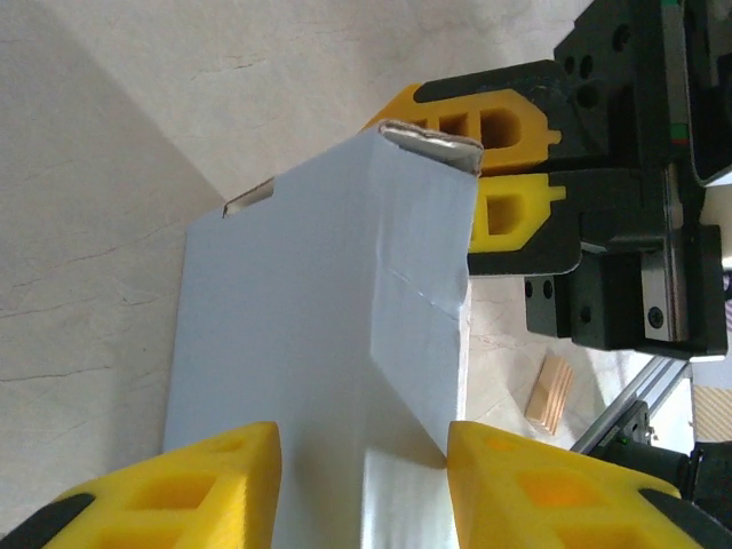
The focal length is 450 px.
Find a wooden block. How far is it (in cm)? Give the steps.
Pixel: (547, 399)
Opposite edges: (538, 427), (561, 358)
Size in pixels = √((561 - 538)² + (427 - 358)²) = 73 px
Real size ≈ 6.3 cm
Depth = focal length × real size / size in pixels = 450 × 6.3 / 73 = 38.8 cm
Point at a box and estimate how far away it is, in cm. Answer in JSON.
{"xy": [324, 288], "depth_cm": 10.0}
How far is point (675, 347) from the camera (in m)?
0.117
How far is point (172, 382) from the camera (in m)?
0.181
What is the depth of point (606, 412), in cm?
47.0
